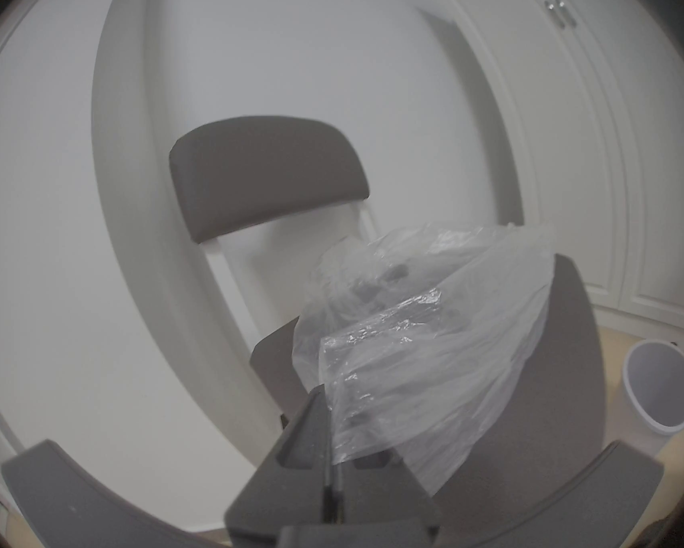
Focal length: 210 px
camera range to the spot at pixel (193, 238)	9.8in
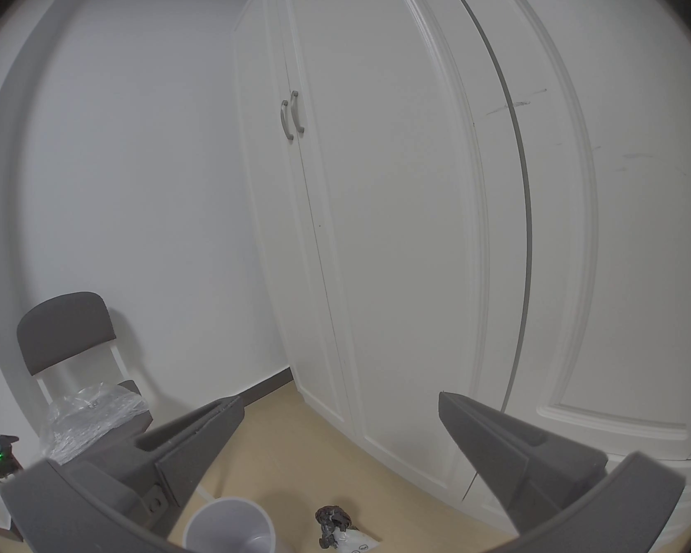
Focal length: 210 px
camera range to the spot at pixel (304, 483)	20.5in
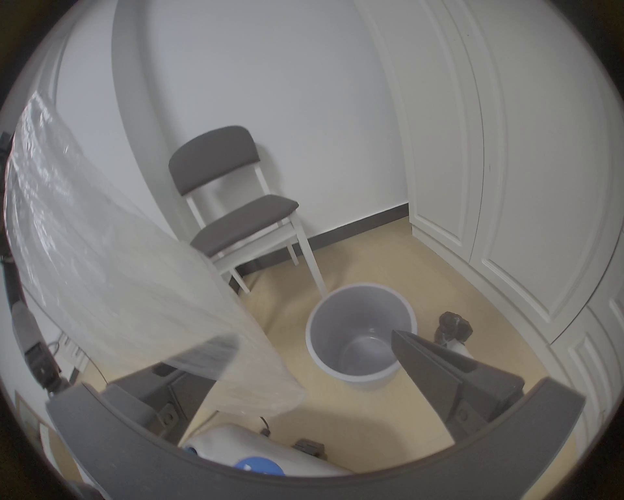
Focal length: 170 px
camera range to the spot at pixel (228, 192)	31.6in
